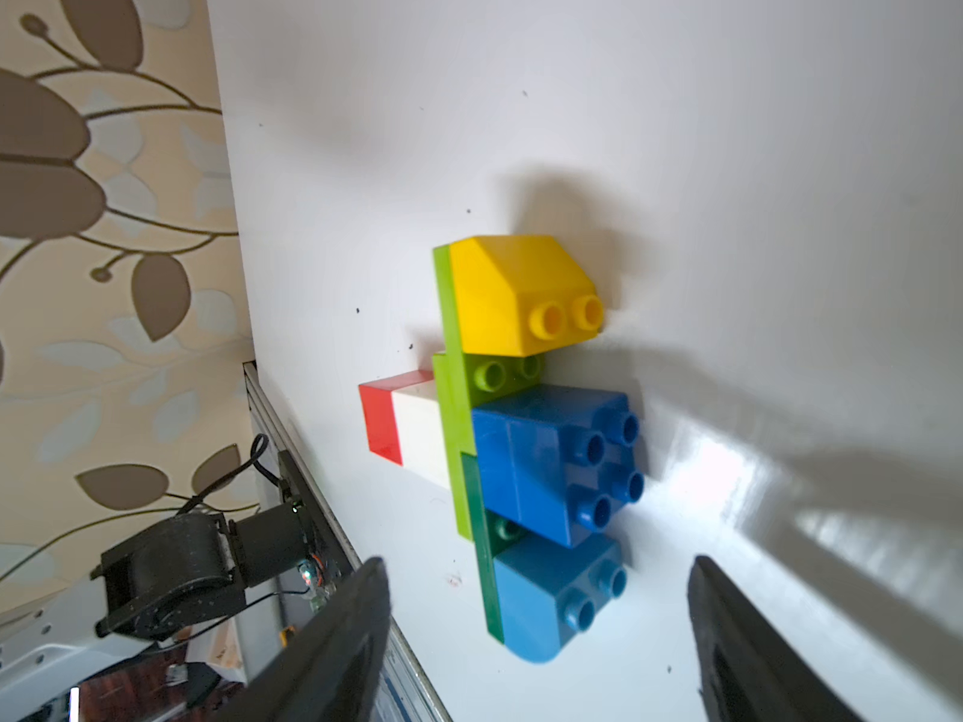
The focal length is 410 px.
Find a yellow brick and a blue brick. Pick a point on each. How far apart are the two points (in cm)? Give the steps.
Yellow brick: at (531, 309), depth ≈ 9.7 cm
Blue brick: at (554, 434), depth ≈ 9.7 cm
Difference in the image plane ≈ 2.9 cm
Depth difference = 9.7 - 9.7 = 0.0 cm
Total distance = √(difference in the image plane² + depth difference²) = √(2.9² + 0.0²) = 2.9 cm
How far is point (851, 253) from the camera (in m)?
0.072
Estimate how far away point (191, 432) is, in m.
0.633
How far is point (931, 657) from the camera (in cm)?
7.7
